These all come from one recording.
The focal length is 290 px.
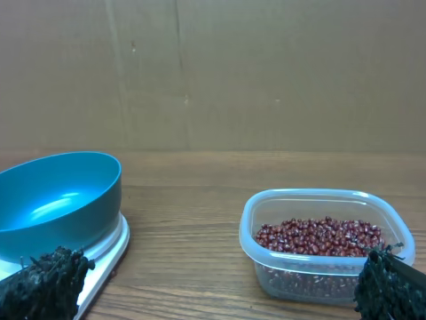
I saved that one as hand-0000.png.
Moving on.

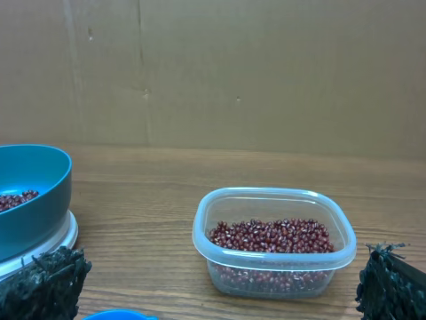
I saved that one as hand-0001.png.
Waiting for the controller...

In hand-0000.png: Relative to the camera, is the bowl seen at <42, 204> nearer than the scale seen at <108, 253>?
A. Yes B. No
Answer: B. No
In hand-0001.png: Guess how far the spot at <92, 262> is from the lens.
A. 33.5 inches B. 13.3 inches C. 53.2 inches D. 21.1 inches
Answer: B. 13.3 inches
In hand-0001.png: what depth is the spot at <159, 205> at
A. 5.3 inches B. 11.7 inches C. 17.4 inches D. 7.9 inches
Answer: C. 17.4 inches
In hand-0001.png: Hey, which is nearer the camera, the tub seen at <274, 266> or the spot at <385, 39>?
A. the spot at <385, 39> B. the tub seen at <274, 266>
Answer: B. the tub seen at <274, 266>
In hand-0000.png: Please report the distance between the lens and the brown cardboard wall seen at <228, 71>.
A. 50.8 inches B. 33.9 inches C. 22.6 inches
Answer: C. 22.6 inches
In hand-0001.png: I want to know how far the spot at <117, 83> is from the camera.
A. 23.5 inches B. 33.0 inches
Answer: A. 23.5 inches
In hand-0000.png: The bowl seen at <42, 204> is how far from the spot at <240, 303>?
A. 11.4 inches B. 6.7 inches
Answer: A. 11.4 inches
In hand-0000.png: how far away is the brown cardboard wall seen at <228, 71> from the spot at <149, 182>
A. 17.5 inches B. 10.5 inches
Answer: B. 10.5 inches
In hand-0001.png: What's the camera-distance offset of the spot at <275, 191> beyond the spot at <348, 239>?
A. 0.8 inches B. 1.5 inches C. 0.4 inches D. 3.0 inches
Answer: D. 3.0 inches
